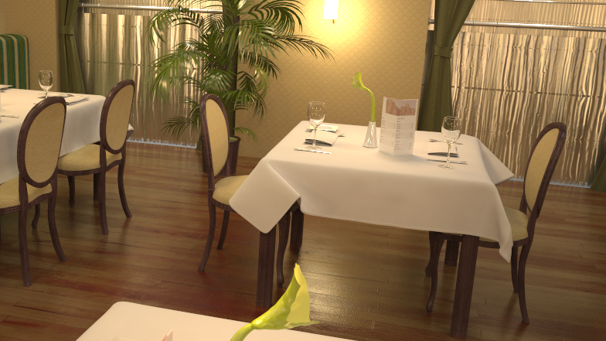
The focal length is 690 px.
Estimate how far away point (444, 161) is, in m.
3.240
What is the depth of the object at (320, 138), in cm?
362.2
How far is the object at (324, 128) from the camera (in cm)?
388.3
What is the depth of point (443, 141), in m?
3.683
